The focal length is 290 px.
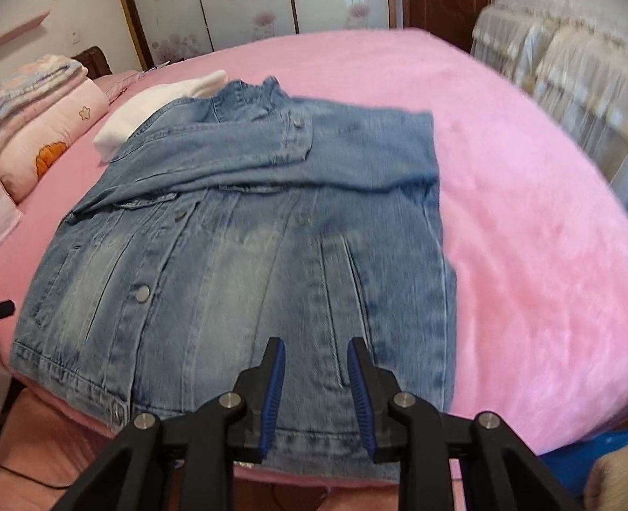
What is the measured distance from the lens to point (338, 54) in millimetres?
765

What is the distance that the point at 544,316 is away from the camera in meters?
0.179

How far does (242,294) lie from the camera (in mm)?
226

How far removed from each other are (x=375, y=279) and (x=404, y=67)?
25.60 inches

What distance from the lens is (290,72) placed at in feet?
2.104

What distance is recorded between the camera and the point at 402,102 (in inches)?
17.25

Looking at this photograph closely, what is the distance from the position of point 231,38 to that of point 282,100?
1.989 meters

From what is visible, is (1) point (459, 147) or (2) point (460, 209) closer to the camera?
(2) point (460, 209)

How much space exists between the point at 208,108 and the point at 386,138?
1.101 feet

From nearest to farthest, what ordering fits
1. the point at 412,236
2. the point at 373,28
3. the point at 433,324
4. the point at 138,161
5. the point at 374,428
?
the point at 374,428 < the point at 433,324 < the point at 412,236 < the point at 138,161 < the point at 373,28

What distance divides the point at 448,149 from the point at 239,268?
30.2 centimetres

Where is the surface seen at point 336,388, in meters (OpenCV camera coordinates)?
(0.015, 0.089, 0.176)

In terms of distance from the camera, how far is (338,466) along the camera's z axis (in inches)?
5.87

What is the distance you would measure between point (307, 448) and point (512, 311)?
19.1cm

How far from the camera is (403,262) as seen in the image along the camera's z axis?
225 mm

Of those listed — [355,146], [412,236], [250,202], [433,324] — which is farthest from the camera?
[355,146]

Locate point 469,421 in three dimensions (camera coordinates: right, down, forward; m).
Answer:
(0.048, 0.050, 0.067)

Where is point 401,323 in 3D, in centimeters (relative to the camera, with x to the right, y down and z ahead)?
(6.4, 4.9, 19.6)

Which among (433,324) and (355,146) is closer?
(433,324)

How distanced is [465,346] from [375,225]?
0.433 ft

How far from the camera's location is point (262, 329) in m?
0.206

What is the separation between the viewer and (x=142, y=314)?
0.743ft
